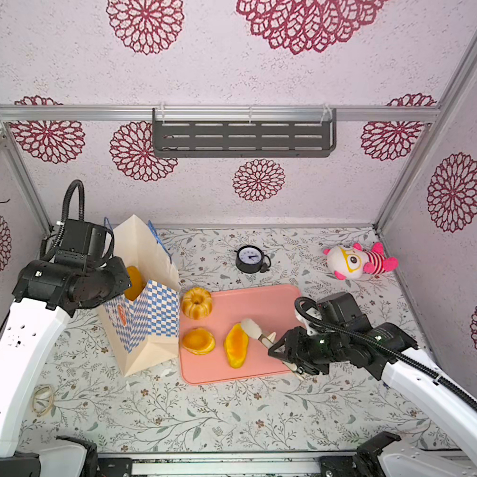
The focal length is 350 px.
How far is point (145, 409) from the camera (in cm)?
84.6
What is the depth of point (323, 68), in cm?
88.0
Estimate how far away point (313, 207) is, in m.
1.237
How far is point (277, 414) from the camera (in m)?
0.844
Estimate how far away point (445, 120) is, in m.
0.949
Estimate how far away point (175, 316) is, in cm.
79.6
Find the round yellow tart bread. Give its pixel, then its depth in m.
(199, 341), 0.907 m
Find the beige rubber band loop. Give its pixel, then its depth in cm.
(40, 386), 85.6 cm
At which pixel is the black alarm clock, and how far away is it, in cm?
(250, 259), 111.5 cm
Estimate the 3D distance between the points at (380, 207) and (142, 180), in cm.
82.1
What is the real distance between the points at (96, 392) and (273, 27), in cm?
96.2
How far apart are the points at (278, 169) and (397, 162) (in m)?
0.366
